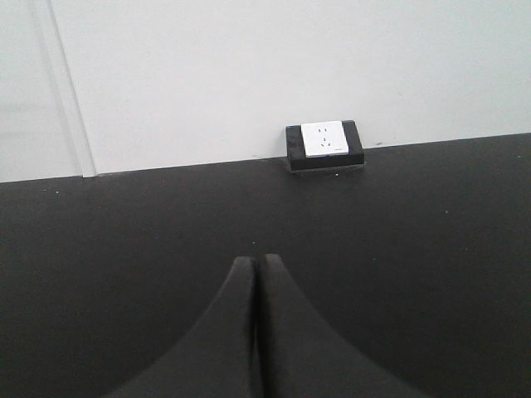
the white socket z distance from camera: 81.4 centimeters.
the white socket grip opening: 8.5 centimeters.
